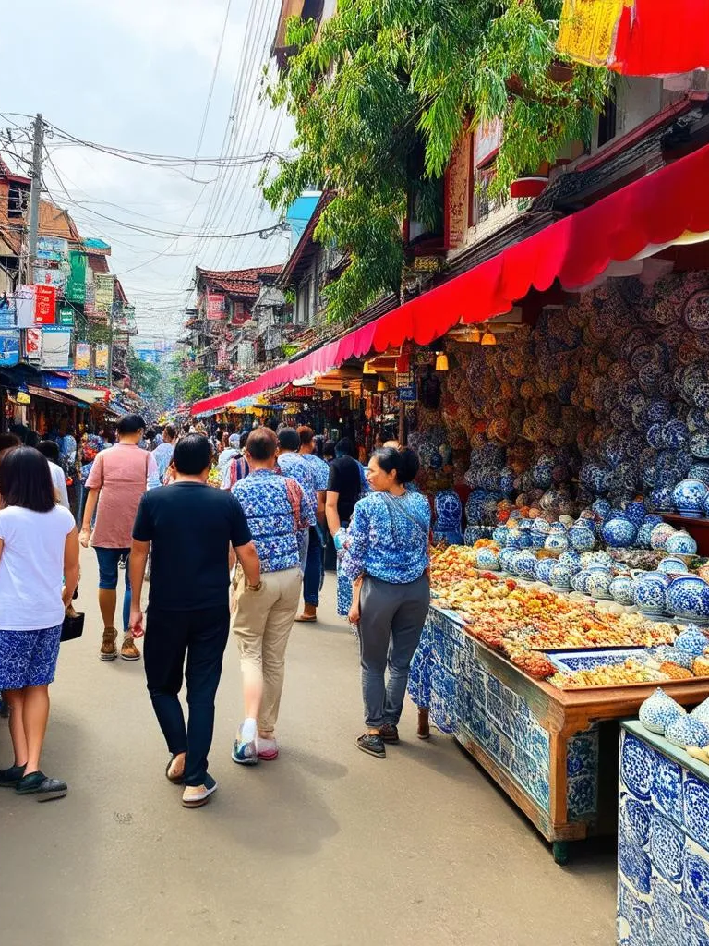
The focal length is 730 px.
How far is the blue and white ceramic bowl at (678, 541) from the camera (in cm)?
514.8
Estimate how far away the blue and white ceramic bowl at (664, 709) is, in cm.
272.1
